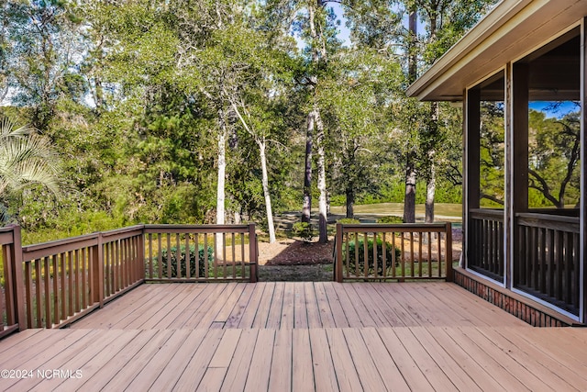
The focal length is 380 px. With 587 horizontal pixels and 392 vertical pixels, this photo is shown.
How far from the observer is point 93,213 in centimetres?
1069

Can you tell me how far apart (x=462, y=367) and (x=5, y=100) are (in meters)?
14.0

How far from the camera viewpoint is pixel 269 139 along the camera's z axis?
1166 centimetres

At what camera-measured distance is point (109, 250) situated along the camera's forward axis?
420 cm

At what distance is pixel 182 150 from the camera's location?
1166cm

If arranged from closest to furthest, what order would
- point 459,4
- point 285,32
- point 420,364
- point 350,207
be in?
point 420,364
point 459,4
point 285,32
point 350,207

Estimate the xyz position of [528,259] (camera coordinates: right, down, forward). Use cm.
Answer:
(224, 60, 359)

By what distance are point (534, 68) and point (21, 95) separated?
43.6ft

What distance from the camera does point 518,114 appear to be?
3732 millimetres

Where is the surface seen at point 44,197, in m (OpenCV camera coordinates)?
(-6.71, 0.05, 10.17)

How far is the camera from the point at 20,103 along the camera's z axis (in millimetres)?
11531

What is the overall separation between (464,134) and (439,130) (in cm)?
429

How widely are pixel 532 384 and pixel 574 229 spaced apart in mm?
1591

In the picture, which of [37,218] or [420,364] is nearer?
[420,364]

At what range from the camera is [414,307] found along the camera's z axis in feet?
12.5

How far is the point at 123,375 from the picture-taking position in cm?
207

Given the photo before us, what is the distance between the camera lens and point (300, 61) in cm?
1044

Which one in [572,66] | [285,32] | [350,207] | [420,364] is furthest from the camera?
[350,207]

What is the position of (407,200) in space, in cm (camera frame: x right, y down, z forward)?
(321, 13, 1062)

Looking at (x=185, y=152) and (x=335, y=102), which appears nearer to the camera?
(x=335, y=102)

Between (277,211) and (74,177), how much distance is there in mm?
6325

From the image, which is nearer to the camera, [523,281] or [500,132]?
[523,281]

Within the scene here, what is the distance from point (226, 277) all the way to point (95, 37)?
11074mm
